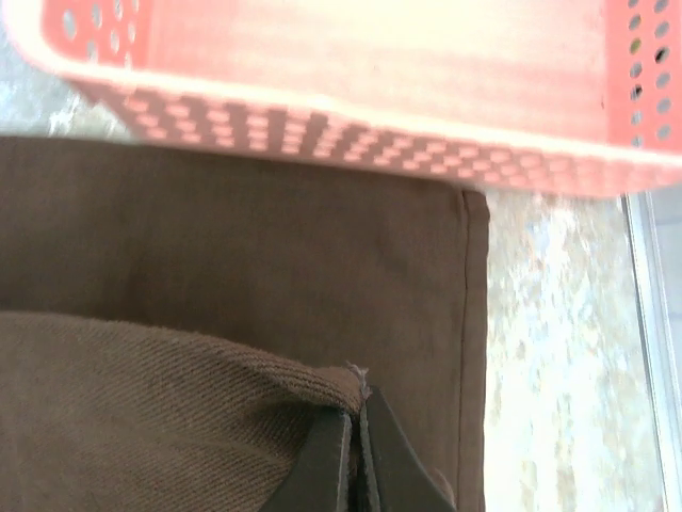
Looking through the camera, the point at (x=212, y=286) is about 20.3 centimeters away.
Of the point at (x=638, y=96) and the point at (x=199, y=484), the one in front from the camera's view is the point at (x=199, y=484).
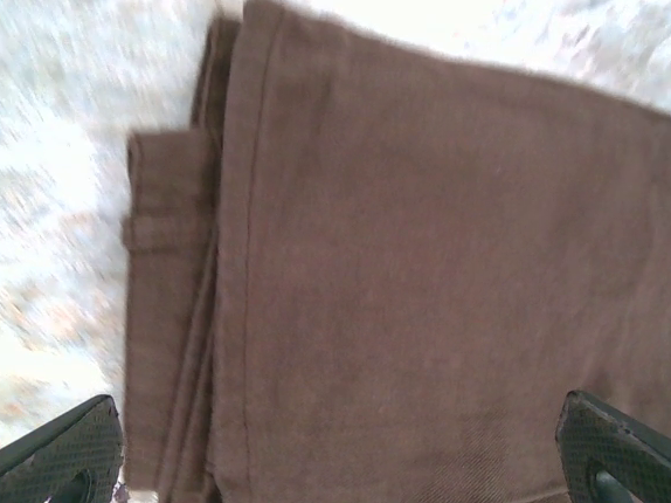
Looking through the camera, the point at (x=95, y=30) is about 19.3 centimeters away.
Of the point at (x=407, y=255) and the point at (x=105, y=442), the one in front from the camera's view is the point at (x=105, y=442).
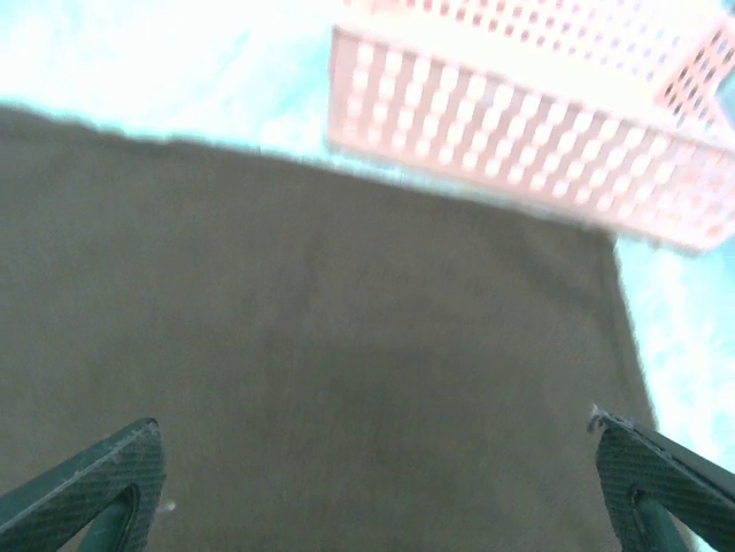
Looking through the camera, the point at (x=414, y=277) is about 24.0 centimeters away.
Of the point at (x=414, y=312) and the point at (x=108, y=398), the one in front from the camera's view is the point at (x=108, y=398).
